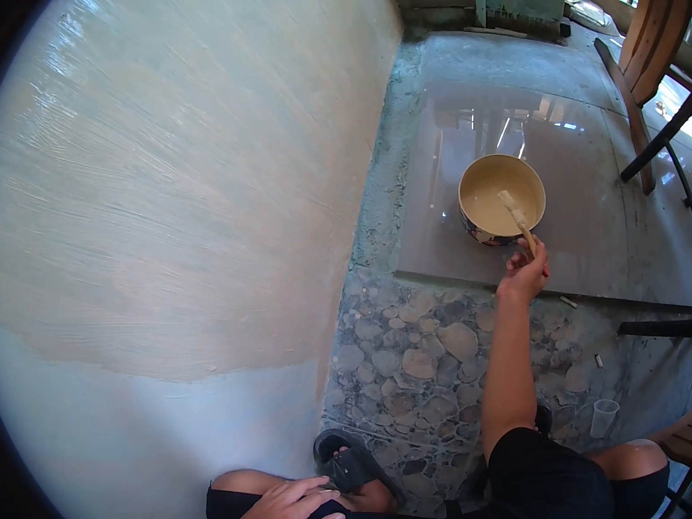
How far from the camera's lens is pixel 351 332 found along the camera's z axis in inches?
24.39

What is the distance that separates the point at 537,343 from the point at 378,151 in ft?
2.086

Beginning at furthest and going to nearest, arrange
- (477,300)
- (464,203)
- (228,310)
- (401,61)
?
(401,61), (464,203), (477,300), (228,310)

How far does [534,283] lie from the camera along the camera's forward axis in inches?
13.77

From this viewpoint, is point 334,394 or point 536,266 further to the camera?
point 334,394

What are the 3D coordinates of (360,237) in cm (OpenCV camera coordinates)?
(3.6, -5.4, 66.0)

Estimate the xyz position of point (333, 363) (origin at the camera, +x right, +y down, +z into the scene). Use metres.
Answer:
(-0.034, 0.254, 0.620)

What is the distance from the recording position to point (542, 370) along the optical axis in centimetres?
43.9

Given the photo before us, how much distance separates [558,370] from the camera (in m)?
0.420

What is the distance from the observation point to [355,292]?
63.1 cm

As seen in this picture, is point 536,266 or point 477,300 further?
point 477,300

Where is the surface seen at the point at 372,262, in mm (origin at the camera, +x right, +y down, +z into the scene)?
(63, 6, 634)

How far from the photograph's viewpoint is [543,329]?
455 mm

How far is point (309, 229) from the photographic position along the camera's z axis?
469 mm

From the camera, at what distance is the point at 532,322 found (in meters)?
0.469

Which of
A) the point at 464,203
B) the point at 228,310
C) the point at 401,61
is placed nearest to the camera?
the point at 228,310

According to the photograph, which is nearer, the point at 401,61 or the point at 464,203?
the point at 464,203

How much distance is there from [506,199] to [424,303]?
0.947 feet

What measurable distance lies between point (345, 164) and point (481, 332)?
47.8 centimetres

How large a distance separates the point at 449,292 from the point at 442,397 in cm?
24.4

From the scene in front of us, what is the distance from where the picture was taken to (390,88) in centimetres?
72.4

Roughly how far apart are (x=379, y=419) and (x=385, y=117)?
827 millimetres

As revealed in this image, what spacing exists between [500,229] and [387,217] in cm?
29.8
